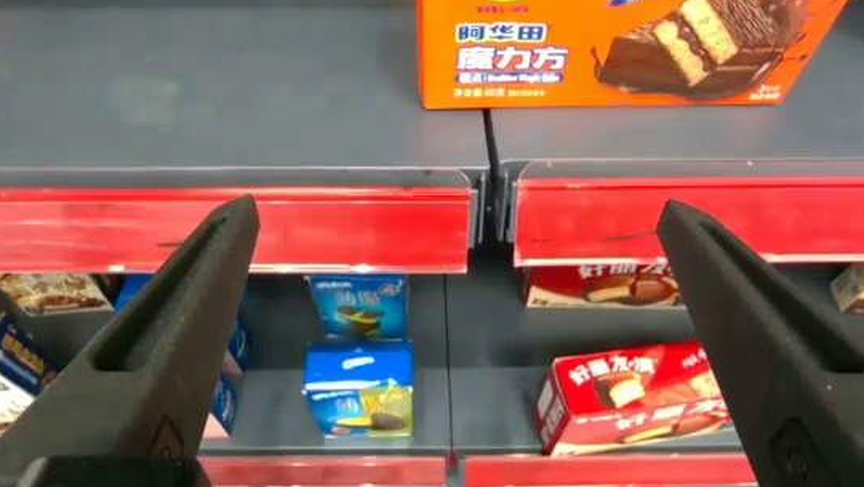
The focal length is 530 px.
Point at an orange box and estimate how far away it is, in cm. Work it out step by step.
Pixel: (637, 15)
Edges: (418, 25), (832, 25)
Apparent size = 832 - 418 = 414 px
Physical size ≈ 17.9 cm
Distance from the camera = focal length * physical size / apparent size = 530 * 17.9 / 414 = 22.9 cm
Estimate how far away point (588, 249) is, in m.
0.242
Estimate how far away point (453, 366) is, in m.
0.612
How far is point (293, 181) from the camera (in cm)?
23.4
